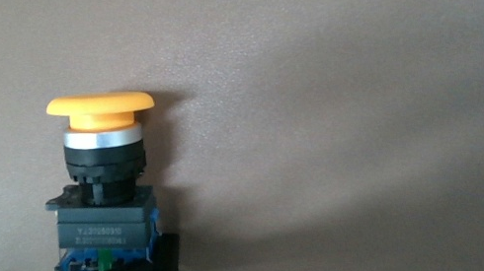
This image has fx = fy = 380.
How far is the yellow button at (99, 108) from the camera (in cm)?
14.0
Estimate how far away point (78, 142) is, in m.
0.133
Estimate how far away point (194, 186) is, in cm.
16.0
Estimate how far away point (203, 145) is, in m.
0.157
